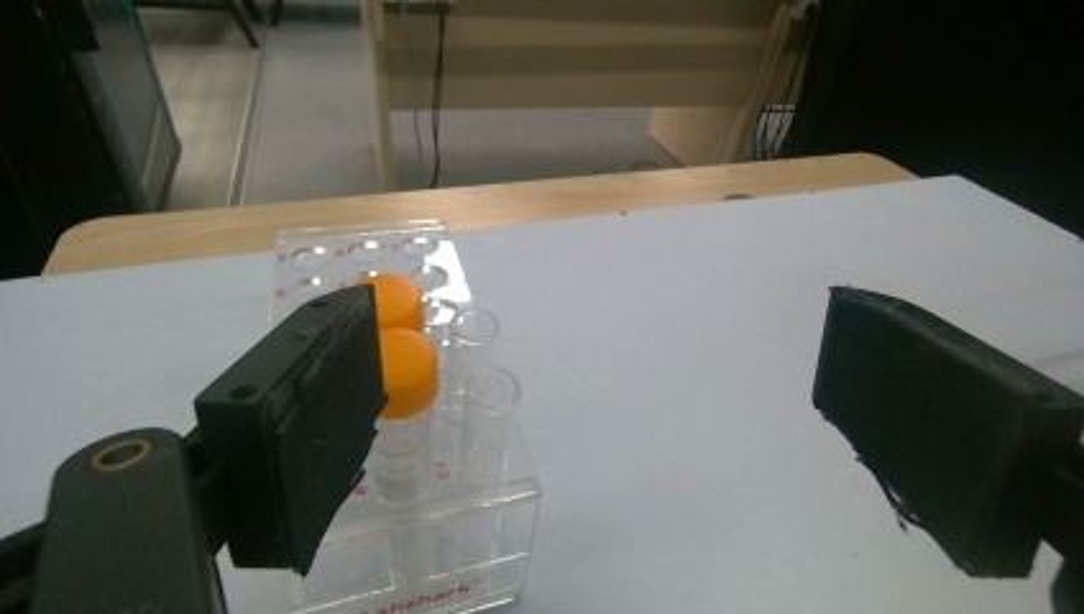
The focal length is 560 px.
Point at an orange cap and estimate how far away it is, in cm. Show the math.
Position in the image: (405, 364)
Edges: (410, 331), (410, 418)
Size in the image = 418 - 331 = 87 px
Physical size ≈ 2.1 cm
Depth = focal length · physical size / size in the image = 560 · 2.1 / 87 = 13.5 cm
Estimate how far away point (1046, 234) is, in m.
0.489
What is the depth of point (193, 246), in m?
0.391
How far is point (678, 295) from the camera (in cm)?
36.7
